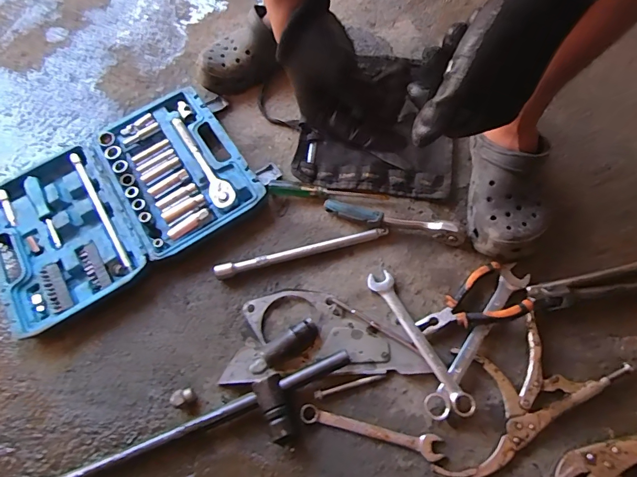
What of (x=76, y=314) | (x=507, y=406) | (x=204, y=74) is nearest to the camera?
(x=507, y=406)

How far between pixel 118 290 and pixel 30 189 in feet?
0.790

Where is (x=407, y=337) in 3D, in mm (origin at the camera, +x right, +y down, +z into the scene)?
(114, 126, 514)

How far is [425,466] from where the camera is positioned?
45.7 cm

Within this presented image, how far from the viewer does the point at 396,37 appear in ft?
2.466

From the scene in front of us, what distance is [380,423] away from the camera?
1.578 feet

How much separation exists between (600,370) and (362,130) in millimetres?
423

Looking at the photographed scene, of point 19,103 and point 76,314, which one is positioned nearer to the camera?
point 76,314

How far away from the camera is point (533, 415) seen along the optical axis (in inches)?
18.26

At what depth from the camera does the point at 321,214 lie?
603 millimetres

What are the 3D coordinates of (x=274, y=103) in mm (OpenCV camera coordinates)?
(-76, -235, 696)

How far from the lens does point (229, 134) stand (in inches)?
26.15

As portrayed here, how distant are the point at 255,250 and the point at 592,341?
1.495ft

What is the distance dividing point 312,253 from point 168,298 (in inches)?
8.26

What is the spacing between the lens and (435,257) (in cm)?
56.5

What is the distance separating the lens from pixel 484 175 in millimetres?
557

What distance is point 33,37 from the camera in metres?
0.809

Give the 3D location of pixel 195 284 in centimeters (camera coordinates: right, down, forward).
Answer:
(-17.4, 6.5, 56.6)

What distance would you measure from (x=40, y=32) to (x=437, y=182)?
0.837 metres

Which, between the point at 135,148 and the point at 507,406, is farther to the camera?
the point at 135,148

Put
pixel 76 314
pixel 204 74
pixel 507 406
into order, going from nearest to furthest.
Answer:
1. pixel 507 406
2. pixel 76 314
3. pixel 204 74

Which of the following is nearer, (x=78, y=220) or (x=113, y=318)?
(x=113, y=318)

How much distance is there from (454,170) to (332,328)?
0.996 feet
